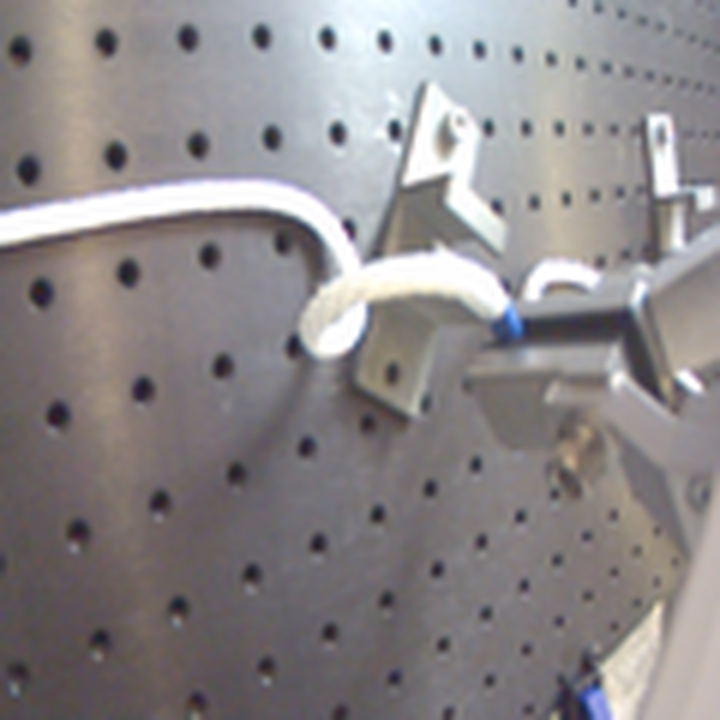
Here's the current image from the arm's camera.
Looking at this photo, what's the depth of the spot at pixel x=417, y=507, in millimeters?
224 millimeters
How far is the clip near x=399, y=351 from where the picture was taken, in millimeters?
213 millimeters
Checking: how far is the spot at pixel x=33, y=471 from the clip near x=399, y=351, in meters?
0.120 meters
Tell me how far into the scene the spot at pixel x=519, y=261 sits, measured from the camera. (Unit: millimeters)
255 millimeters
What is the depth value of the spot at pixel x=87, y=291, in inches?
6.1 inches
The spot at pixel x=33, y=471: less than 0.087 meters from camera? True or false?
False
